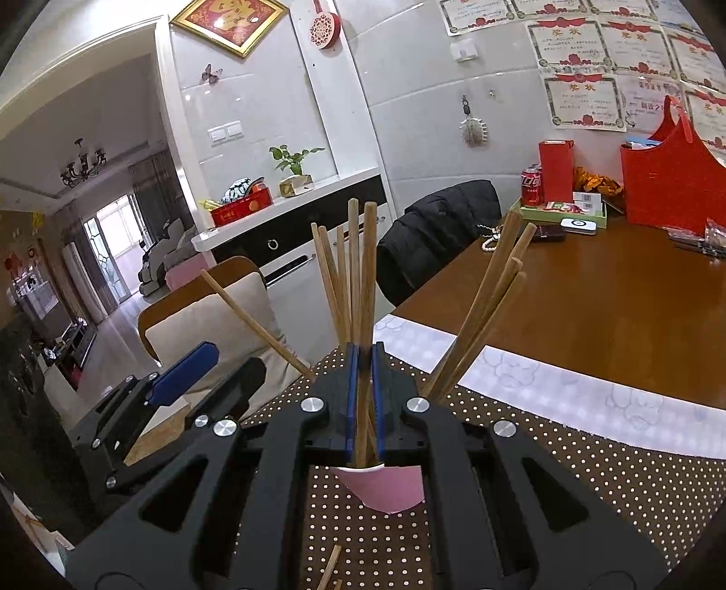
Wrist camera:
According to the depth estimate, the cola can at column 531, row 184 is 27.7 inches from the camera.
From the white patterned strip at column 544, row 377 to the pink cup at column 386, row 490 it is 8.7 inches.
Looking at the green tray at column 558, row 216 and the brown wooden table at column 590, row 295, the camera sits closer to the brown wooden table.
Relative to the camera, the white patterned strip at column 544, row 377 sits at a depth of 10.2 inches.
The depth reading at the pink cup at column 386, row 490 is 6.3 inches.
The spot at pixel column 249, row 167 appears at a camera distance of 47.6 inches.
